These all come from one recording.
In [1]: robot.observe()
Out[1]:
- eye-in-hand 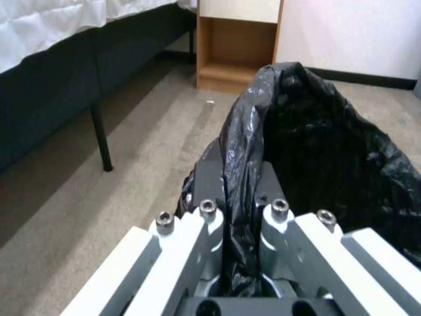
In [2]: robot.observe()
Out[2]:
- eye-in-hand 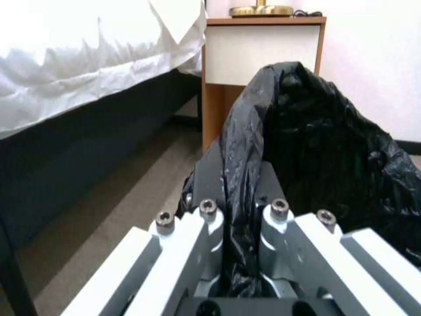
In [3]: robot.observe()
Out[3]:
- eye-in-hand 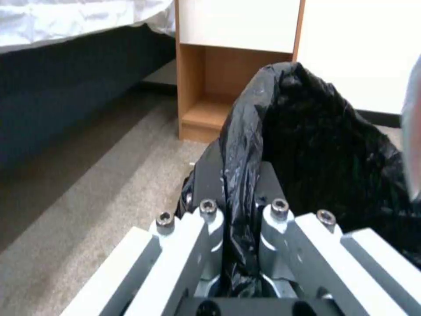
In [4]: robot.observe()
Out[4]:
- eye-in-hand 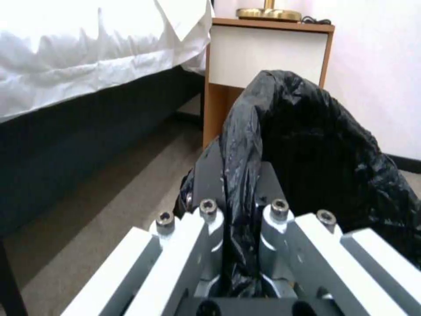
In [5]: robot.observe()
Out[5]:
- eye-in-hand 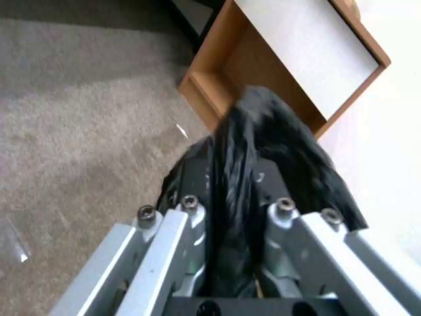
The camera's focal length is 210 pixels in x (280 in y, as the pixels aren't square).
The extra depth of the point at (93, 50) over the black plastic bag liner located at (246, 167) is 17.6 in.
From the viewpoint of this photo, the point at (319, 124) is 25.0 in away.
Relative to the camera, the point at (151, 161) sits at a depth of 19.7 in.
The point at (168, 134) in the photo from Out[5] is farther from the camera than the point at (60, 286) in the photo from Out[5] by 12.2 in.
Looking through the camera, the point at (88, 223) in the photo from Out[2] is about 26.5 in away.
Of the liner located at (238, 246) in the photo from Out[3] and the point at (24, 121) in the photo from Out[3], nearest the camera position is the liner located at (238, 246) in the photo from Out[3].
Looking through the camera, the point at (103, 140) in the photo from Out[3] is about 33.2 in away.
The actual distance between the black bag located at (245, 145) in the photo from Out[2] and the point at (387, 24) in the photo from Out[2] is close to 45.5 in.
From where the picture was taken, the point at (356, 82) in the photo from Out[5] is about 21.2 in away.
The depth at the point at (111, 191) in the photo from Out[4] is 30.0 in.
